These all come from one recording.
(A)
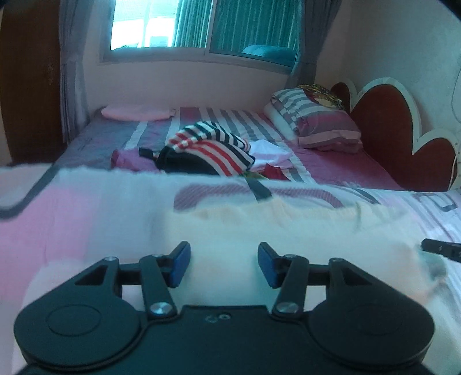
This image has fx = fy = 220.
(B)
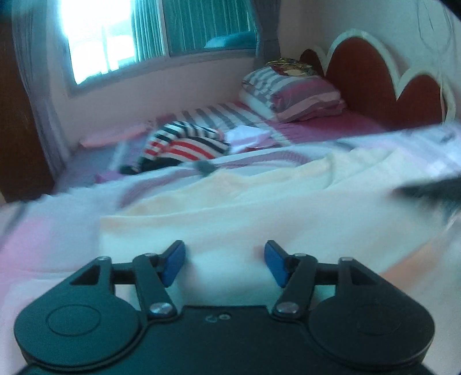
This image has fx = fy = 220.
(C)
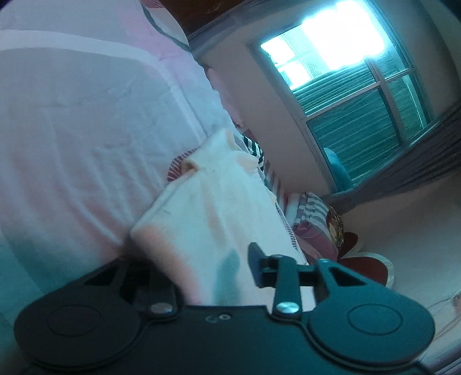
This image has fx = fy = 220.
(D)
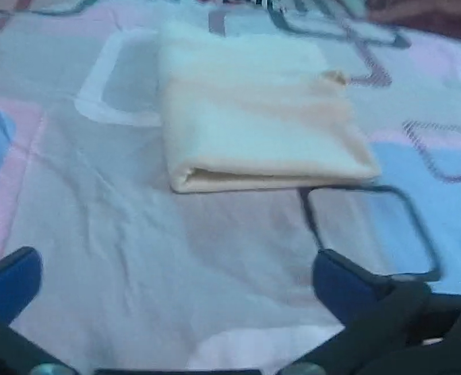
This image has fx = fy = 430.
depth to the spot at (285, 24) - 2.3ft.
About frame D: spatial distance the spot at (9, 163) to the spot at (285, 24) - 1.7ft.
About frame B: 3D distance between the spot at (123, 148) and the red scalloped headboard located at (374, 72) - 5.4ft.
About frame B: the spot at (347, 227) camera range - 0.5ft.
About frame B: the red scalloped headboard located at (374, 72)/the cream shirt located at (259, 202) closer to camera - The cream shirt.
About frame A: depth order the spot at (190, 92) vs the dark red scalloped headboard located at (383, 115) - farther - The spot at (190, 92).
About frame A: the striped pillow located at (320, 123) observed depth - 3.9ft.
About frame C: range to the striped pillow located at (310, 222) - 4.6ft.
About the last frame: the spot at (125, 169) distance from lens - 1.2ft.
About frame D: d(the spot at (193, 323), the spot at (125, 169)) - 0.5ft.
